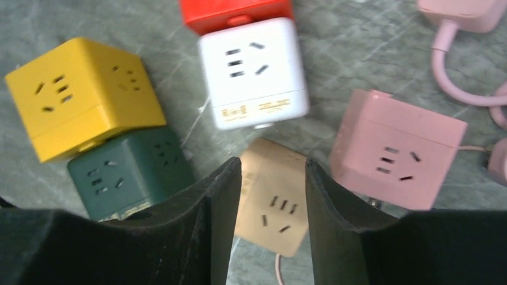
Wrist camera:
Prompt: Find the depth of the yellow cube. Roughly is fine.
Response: roughly 7 inches

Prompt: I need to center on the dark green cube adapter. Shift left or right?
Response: left

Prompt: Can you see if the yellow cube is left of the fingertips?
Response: yes

